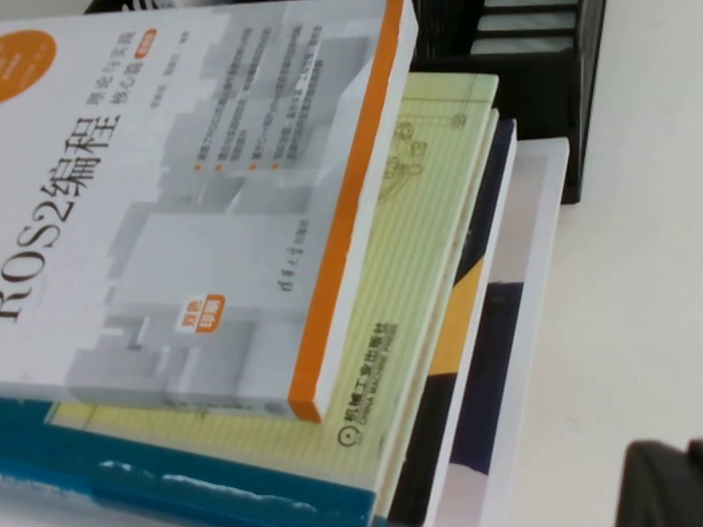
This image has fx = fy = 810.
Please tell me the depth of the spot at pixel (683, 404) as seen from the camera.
Roughly 35 cm from the viewpoint.
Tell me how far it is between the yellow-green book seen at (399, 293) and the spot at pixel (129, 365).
Just about 9 cm.
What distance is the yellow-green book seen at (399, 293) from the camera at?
Its depth is about 27 cm.
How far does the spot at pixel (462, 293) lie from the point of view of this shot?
Somewhere near 30 cm.
